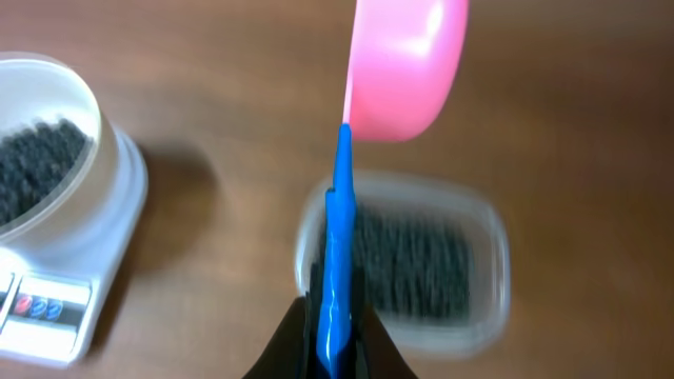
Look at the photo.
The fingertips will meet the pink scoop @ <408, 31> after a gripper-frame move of 2.5 cm to the right, 7.2 cm up and 5.7 cm forward.
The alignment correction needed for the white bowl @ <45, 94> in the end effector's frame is 26.5 cm to the left and 2.2 cm up.
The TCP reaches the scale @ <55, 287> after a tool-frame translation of 24.5 cm to the left, 13.1 cm down and 16.0 cm forward.
